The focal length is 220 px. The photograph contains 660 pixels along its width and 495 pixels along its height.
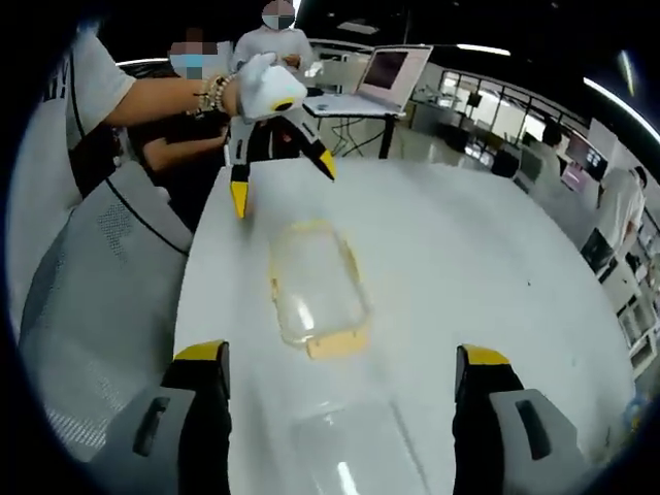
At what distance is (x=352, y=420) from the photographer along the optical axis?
16.3 centimetres

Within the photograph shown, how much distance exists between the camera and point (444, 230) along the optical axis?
15.38 inches

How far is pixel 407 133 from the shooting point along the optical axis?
386.5cm

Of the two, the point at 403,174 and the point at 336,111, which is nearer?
the point at 336,111

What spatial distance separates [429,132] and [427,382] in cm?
522.3

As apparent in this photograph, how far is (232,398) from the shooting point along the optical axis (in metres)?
0.16

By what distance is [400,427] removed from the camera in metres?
0.16

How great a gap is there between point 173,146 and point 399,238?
78.0cm

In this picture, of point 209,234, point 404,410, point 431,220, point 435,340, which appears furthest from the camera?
point 431,220

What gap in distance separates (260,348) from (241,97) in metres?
0.29

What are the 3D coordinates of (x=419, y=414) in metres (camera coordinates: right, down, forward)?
(0.083, 0.168, 0.168)

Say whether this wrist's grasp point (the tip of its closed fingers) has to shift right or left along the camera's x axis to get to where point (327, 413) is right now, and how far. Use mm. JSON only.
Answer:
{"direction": "left", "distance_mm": 22}

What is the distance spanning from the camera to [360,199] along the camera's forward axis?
427 millimetres

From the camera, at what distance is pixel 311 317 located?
240mm

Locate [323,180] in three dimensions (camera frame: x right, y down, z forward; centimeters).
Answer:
(-3.4, -15.6, 46.5)

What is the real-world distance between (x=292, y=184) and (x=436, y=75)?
5.74 m

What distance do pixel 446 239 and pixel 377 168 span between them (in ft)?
0.94

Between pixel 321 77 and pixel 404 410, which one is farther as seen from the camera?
pixel 321 77

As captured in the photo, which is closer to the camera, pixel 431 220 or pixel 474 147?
pixel 431 220

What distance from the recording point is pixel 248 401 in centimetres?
16.3

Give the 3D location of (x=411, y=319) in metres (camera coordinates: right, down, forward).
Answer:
(0.090, 0.084, 0.251)

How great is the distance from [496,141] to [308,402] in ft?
16.78

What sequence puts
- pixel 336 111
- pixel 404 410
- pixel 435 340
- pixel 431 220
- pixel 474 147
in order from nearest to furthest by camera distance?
pixel 404 410, pixel 435 340, pixel 431 220, pixel 336 111, pixel 474 147

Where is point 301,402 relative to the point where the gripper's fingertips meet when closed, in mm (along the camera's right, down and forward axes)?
(-47, 90, 44)

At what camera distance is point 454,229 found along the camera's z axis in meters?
0.40

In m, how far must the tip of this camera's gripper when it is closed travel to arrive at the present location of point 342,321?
0.12

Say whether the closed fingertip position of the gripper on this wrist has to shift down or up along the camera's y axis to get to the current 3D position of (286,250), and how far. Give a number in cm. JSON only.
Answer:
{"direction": "up", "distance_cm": 5.7}
